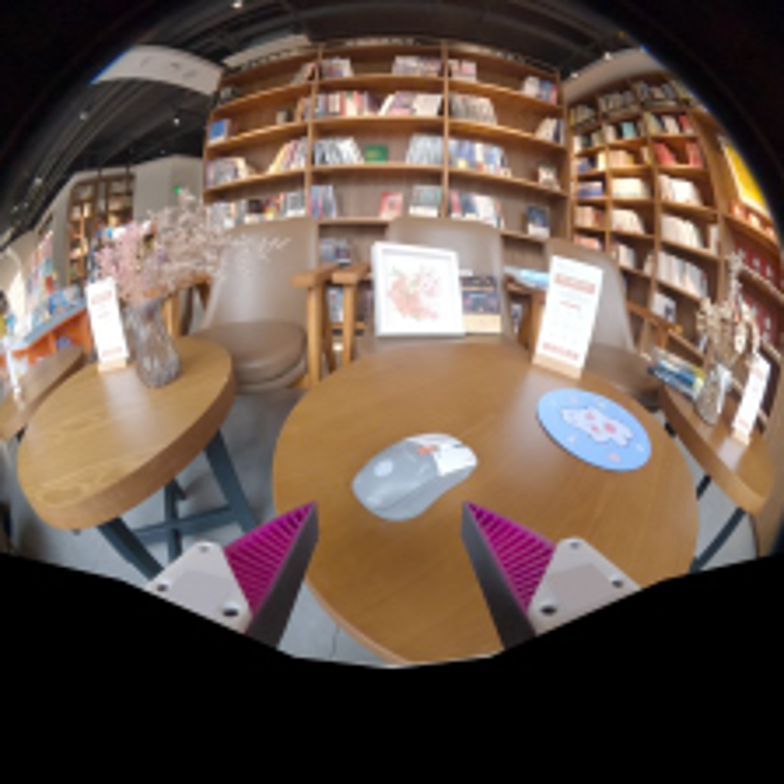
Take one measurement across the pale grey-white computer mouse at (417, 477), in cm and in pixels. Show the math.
True span ≈ 6.2 cm
Opposite edges: (393, 446), (434, 498)
Span in the image = √((434 − 393)² + (498 − 446)²) = 66 px
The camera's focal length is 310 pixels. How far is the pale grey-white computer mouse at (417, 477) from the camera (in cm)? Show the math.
Distance from the camera = focal length × true span ÷ span in the image = 310 × 6.2 ÷ 66 = 29.1 cm
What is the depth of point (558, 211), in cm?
166.6
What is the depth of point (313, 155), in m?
1.483
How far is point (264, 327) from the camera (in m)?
0.993
